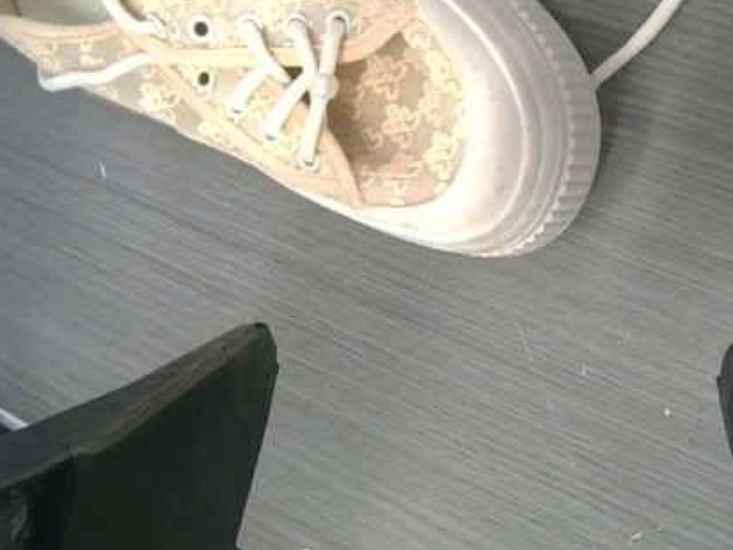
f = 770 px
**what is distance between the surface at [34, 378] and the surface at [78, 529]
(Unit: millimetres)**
407

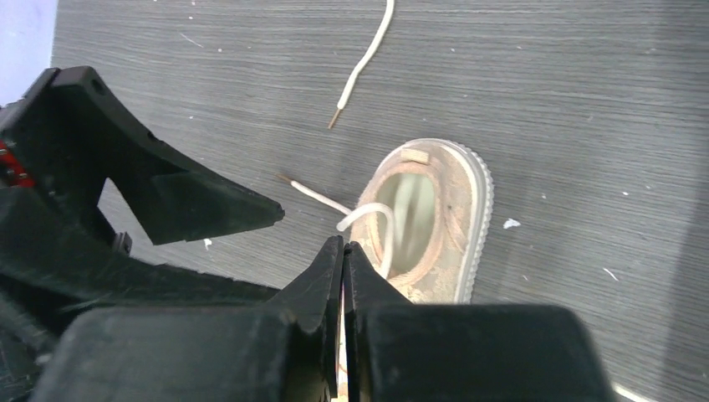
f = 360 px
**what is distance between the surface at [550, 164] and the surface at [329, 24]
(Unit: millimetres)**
204

